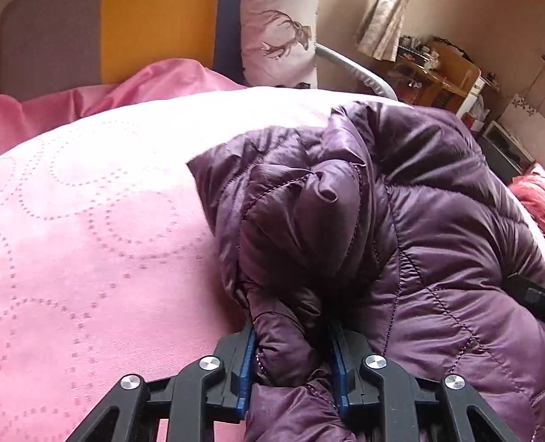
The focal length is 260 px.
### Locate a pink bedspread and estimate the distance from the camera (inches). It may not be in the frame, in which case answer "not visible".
x=79, y=242, 6.1 inches

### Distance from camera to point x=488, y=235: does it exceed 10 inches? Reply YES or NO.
NO.

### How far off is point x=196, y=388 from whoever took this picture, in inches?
2.4 inches.

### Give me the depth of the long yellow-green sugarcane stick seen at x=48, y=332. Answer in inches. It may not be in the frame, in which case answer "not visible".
not visible

